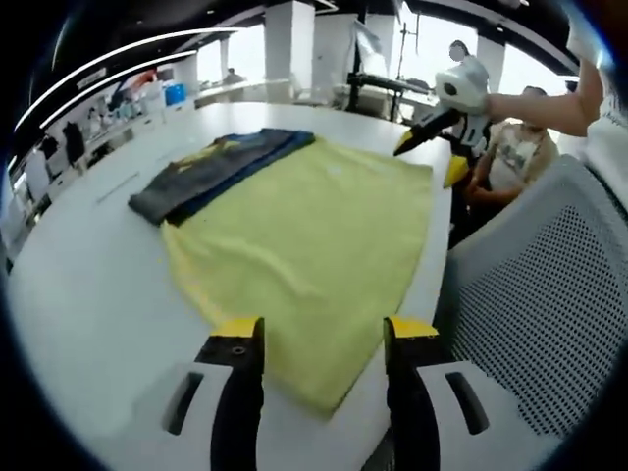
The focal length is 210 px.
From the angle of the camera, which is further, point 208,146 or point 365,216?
point 208,146

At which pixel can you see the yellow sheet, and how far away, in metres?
[314, 226], 0.208 metres

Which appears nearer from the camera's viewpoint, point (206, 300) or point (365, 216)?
point (206, 300)

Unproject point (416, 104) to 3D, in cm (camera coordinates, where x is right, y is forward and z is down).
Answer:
(94.6, 167.2, -128.7)

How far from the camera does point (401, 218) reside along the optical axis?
8.78 inches

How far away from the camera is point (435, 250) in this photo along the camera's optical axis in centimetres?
19.1

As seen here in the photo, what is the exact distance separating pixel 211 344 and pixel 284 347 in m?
0.059

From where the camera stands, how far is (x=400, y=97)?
1537mm

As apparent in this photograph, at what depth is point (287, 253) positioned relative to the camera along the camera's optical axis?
0.181 m

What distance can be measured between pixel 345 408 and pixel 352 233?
0.507ft

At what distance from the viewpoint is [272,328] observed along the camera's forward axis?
13.1 cm

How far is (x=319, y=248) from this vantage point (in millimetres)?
187

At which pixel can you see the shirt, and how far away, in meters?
(211,172), 0.280 meters

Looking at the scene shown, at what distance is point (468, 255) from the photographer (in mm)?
173

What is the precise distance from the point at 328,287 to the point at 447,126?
28.9 cm

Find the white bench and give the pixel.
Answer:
[87, 285]

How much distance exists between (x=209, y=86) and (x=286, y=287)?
16.761 feet

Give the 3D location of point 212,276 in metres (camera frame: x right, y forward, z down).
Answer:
(-0.094, 0.156, 0.038)

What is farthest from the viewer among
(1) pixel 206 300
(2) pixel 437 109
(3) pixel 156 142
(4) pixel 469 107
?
(3) pixel 156 142

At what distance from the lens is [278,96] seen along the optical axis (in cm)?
281.2
